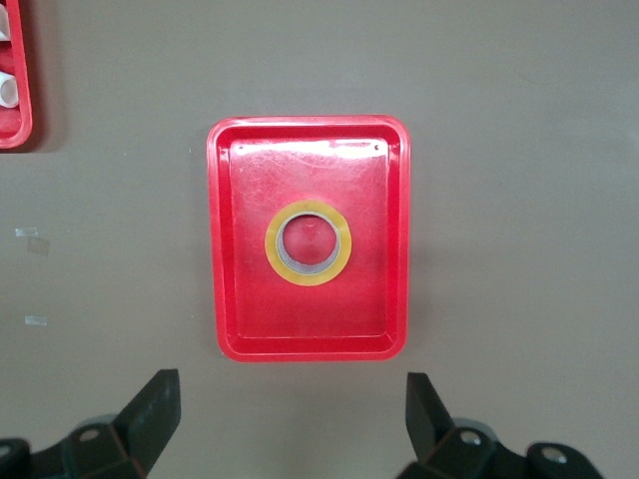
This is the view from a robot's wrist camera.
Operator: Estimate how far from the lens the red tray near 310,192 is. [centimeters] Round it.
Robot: I'd estimate 54 centimeters.
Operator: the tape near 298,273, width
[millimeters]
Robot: The tape near 298,273: about 111 millimeters.
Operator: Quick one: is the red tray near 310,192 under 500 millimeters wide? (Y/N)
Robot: Y
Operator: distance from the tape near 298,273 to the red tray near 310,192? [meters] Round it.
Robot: ~0.12 meters
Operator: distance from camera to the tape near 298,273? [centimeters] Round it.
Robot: 50 centimeters from the camera.
